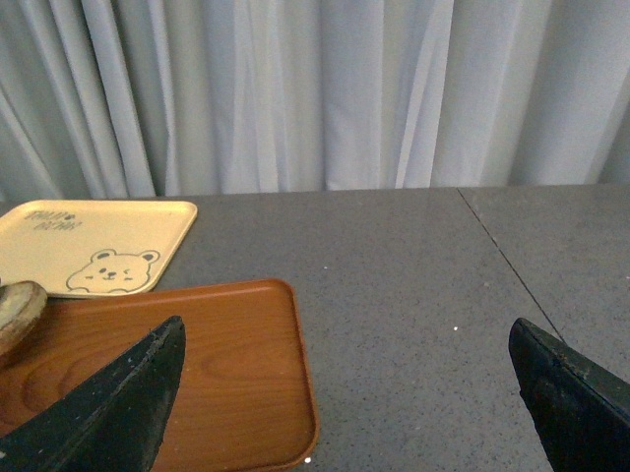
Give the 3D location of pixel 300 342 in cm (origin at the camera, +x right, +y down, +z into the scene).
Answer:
(-1.5, 10.3, 39.7)

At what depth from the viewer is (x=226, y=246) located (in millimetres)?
553

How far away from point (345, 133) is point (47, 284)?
0.465 meters

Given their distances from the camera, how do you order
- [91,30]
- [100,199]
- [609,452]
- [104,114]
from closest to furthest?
1. [609,452]
2. [91,30]
3. [104,114]
4. [100,199]

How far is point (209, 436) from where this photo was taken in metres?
0.321

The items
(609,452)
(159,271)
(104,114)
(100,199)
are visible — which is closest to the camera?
(609,452)

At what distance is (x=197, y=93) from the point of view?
1.995 feet

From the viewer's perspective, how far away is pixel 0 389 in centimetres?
36.0

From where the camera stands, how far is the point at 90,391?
0.071m

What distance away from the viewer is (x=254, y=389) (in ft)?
1.170

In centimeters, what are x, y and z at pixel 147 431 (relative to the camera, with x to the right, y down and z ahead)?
(-3.5, 4.0, 8.1)

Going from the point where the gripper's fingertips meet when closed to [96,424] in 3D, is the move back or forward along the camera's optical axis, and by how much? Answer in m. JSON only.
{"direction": "back", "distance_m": 0.035}

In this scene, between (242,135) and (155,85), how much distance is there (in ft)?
0.488

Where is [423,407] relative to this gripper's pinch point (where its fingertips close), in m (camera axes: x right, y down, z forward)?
(0.087, 0.124, 0.242)

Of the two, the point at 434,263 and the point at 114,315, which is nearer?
the point at 114,315

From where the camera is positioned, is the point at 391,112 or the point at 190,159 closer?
the point at 391,112

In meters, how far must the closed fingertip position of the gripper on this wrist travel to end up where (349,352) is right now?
0.308

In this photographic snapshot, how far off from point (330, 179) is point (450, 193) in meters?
0.211

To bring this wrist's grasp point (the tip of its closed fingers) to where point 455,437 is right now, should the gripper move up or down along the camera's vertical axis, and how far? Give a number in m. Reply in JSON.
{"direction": "down", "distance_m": 0.140}

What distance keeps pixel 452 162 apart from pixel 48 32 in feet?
2.075

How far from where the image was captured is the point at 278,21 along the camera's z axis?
53.9 centimetres

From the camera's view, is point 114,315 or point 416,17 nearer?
point 114,315

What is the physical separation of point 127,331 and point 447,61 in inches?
21.73

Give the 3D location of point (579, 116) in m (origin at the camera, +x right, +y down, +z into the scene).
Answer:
(0.422, -0.199, 0.621)

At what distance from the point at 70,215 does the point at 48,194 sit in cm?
9.2

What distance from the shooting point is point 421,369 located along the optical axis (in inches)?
14.83

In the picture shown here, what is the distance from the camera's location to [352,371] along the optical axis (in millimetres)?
375
